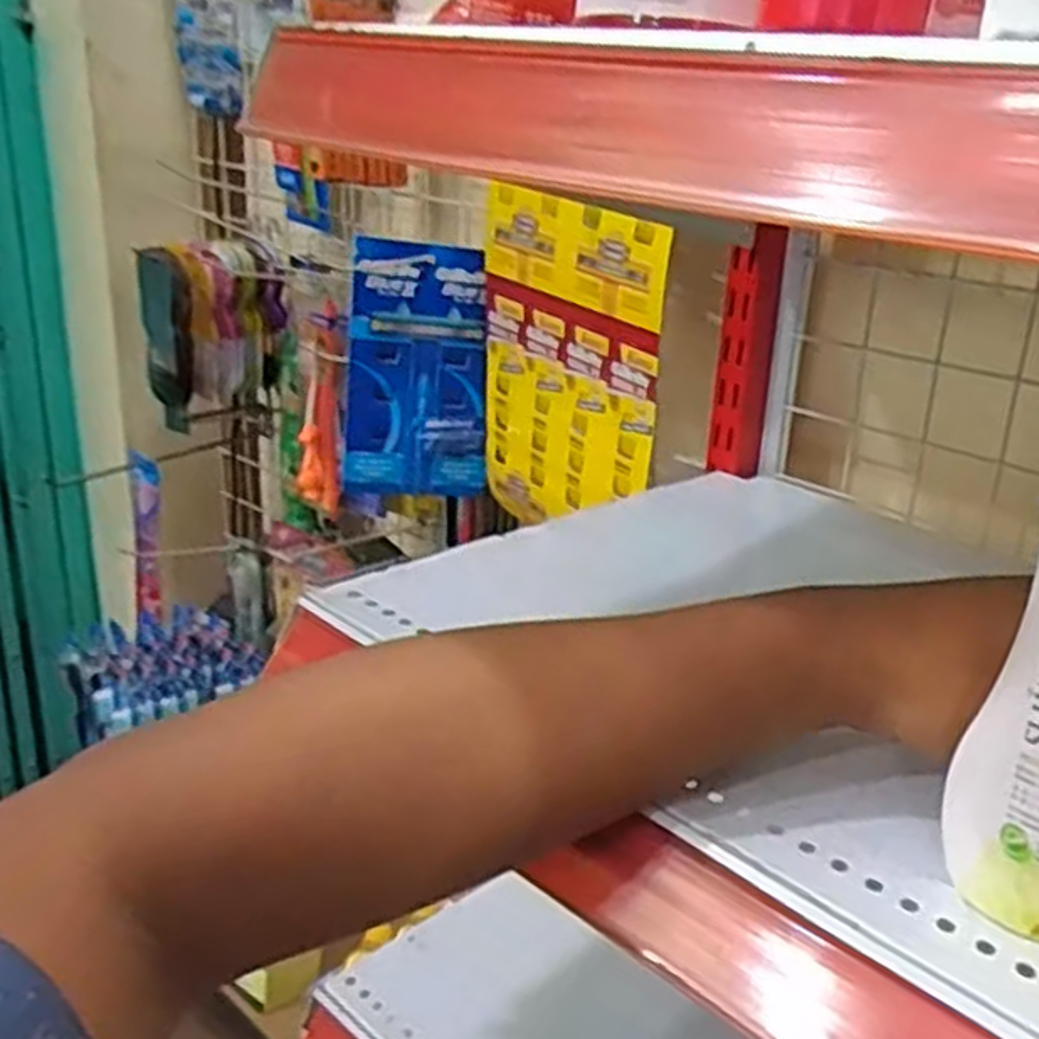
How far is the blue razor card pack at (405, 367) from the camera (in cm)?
87.2
